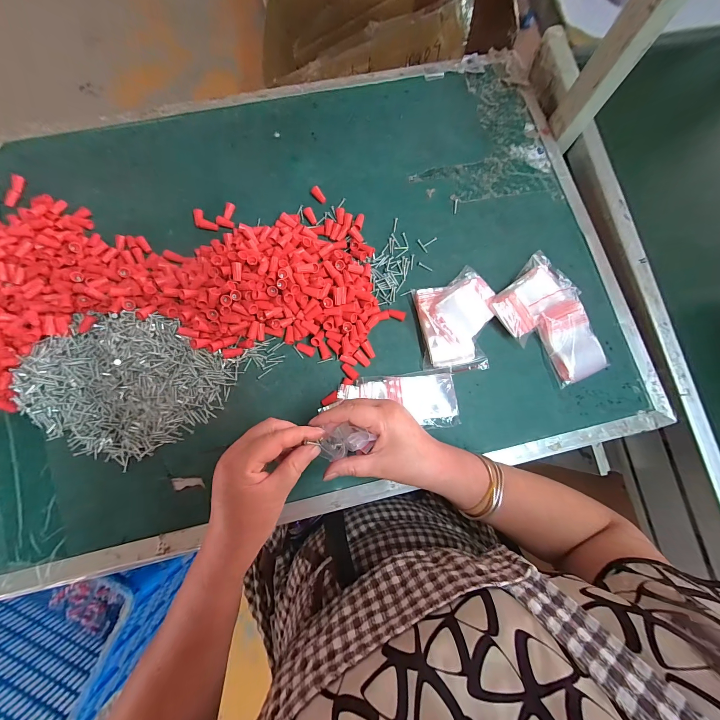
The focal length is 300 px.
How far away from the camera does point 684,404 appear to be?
36.8 centimetres

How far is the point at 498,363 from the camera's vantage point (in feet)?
1.228

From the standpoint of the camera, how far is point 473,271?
396mm

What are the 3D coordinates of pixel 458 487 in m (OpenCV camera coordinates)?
(0.097, 0.126, 0.297)

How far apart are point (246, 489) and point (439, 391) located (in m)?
0.233

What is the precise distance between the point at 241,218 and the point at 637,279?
21.01 inches

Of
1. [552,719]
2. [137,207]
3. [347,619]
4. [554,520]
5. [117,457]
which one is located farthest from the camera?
[137,207]

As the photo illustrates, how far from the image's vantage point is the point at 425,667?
18.5cm

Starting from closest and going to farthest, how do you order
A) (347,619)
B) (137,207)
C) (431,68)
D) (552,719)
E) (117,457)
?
(552,719)
(347,619)
(117,457)
(137,207)
(431,68)

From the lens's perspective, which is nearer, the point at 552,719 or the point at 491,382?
the point at 552,719

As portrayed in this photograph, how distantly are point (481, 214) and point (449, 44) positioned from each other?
0.654 m

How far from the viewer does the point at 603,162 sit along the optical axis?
428 millimetres

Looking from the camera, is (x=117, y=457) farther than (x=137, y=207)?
No

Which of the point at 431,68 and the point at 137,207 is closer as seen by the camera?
the point at 137,207

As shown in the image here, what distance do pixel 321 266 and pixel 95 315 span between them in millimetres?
280

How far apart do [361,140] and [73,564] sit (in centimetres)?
64.1

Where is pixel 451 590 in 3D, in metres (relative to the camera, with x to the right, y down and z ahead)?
(0.066, 0.165, 0.217)

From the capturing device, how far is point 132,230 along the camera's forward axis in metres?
0.411

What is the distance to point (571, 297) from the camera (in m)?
0.382

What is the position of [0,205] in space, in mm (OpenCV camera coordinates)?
(-488, -210, 410)

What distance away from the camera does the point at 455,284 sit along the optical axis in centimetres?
38.7

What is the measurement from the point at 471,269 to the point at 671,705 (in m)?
0.381

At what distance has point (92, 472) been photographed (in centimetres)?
34.8
